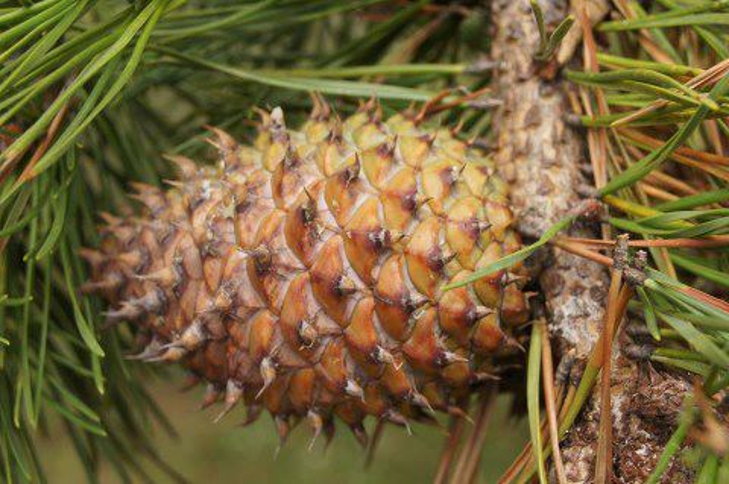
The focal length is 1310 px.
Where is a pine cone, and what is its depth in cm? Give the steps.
Location: (321, 269)
Edges: (93, 275), (521, 269)
Apparent size = sqrt((521 - 93)**2 + (275 - 269)**2) = 428 px
True size ~ 7.6 cm
Depth = focal length * true size / apparent size = 1310 * 7.6 / 428 = 23.3 cm
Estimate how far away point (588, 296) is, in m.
0.234
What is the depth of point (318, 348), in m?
0.229
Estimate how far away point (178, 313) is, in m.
0.244
